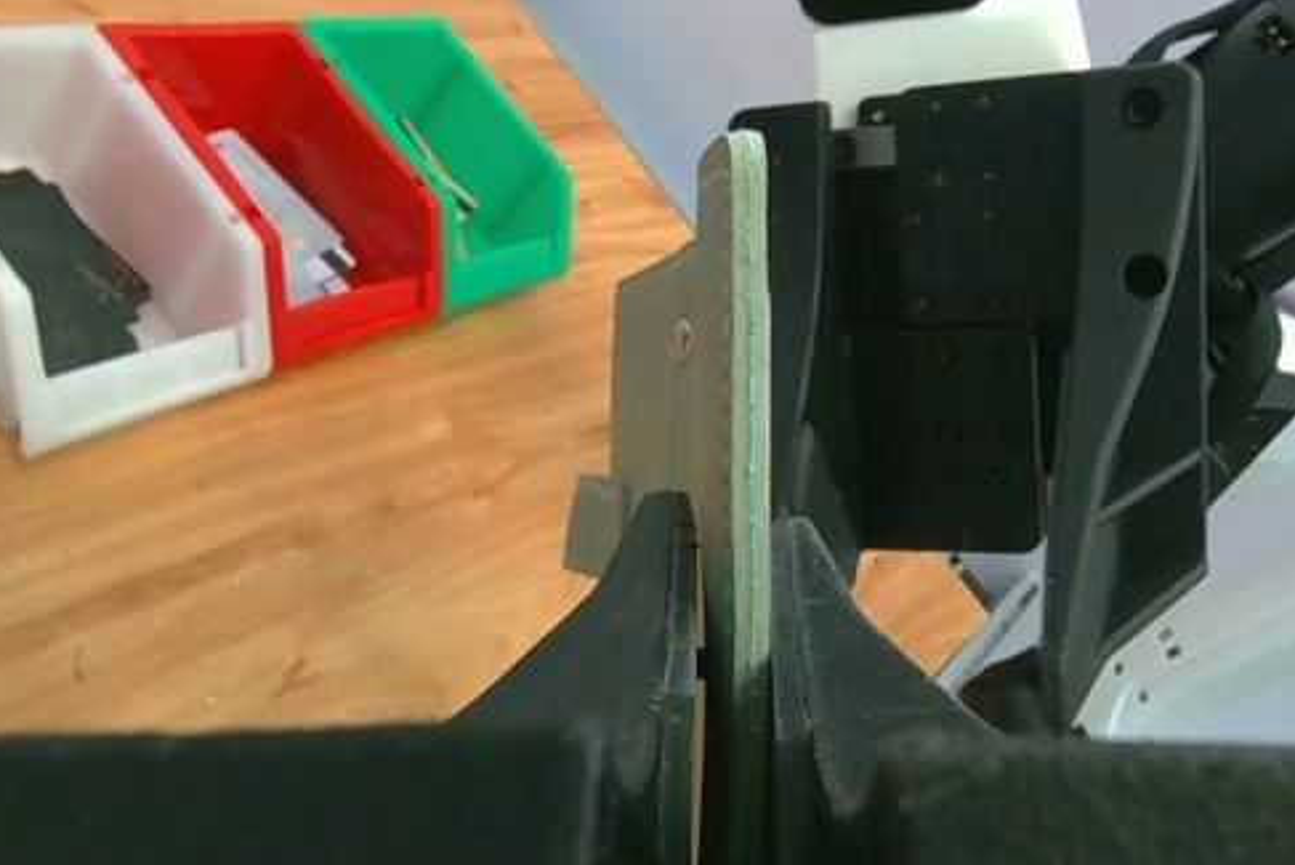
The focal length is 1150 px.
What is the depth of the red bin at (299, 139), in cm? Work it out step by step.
Actual span ≈ 18.5 cm
Edge pixels: (223, 25), (383, 335)
Apparent span = sqrt((383 - 223)^2 + (335 - 25)^2) = 349 px
Distance = focal length * actual span / apparent span = 1150 * 18.5 / 349 = 61.0 cm
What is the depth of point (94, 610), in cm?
46.2
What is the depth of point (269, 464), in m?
0.555
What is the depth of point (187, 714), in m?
0.462
